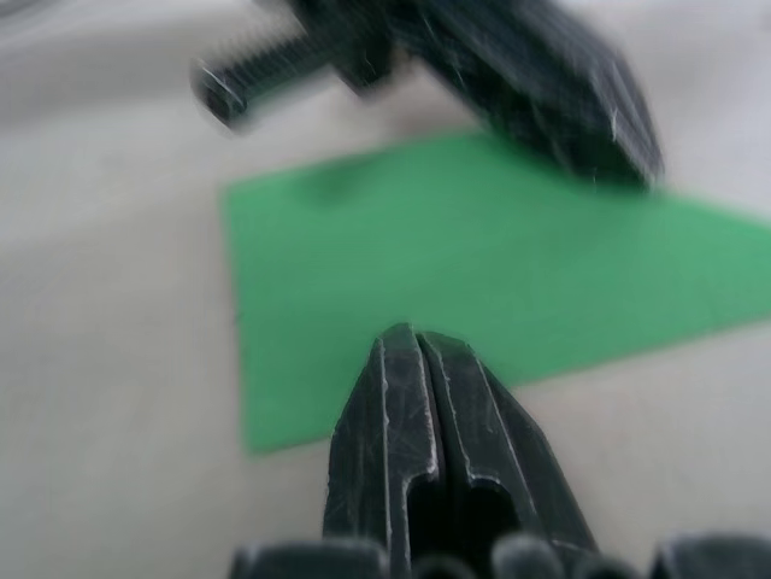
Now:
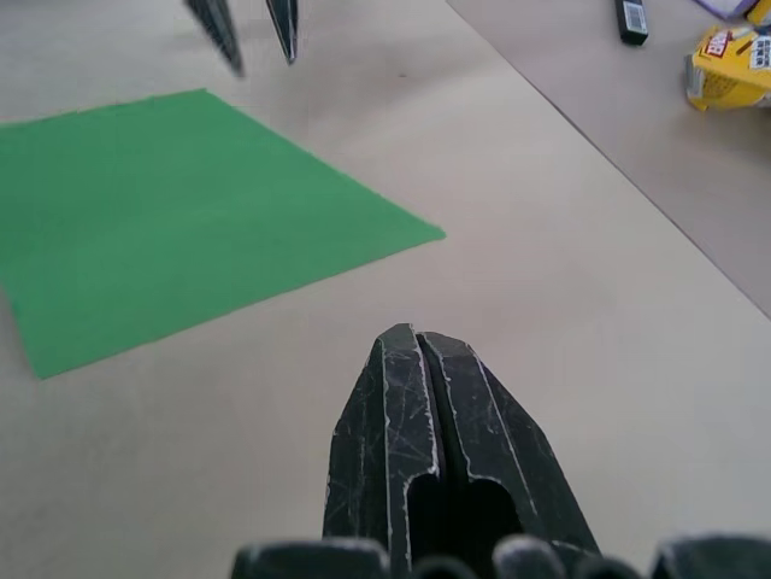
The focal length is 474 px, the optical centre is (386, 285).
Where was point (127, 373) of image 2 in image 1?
hidden
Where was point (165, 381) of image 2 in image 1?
hidden
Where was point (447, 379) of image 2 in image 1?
on the gripper
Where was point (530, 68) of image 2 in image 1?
out of view
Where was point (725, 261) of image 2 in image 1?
out of view
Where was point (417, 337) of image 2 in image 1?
on the gripper
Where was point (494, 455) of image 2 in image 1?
on the gripper
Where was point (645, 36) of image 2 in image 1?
out of view
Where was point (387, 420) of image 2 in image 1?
on the gripper
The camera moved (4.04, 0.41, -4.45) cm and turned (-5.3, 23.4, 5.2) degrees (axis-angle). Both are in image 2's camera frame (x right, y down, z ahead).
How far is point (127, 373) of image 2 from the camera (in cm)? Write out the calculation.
In image 1: hidden, so can't triangulate
Depth by eye ≈ 15.1 cm
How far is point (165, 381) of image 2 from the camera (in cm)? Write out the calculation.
In image 1: hidden, so can't triangulate
Depth by eye ≈ 15.2 cm
